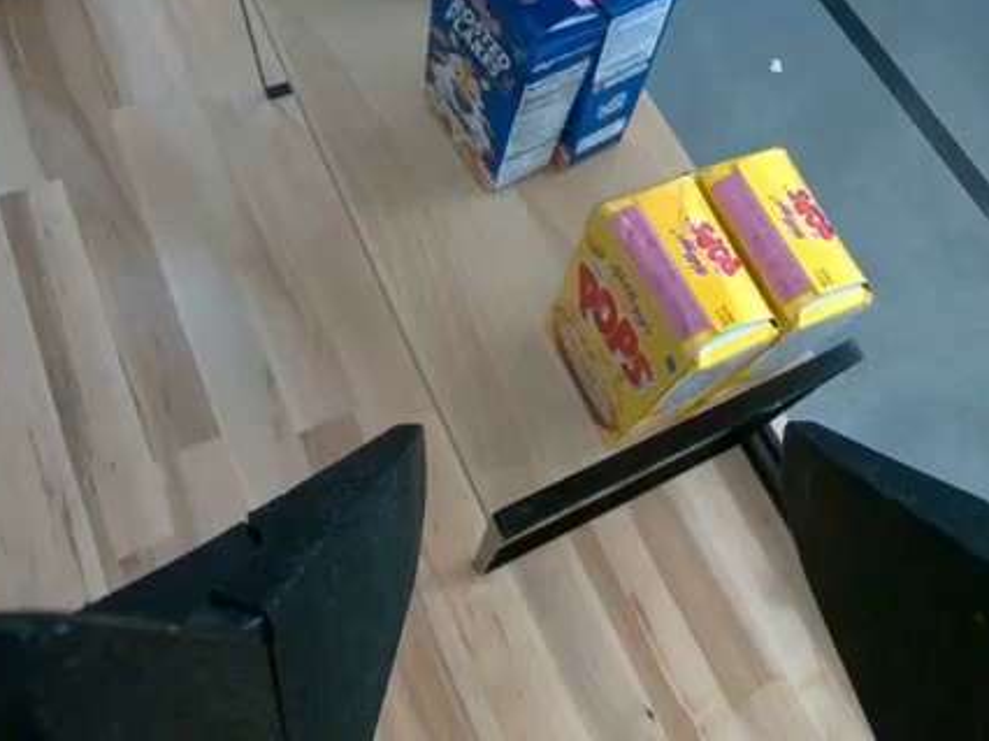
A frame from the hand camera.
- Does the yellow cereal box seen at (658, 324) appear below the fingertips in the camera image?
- no
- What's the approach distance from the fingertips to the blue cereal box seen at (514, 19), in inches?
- 9.5in
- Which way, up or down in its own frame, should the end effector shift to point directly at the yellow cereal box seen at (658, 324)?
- down
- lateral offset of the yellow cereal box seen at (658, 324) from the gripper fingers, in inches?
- 1.3in to the right
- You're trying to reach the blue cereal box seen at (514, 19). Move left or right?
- left
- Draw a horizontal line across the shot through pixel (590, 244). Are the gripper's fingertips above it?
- no
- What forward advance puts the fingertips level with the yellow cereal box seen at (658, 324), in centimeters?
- 16.7cm
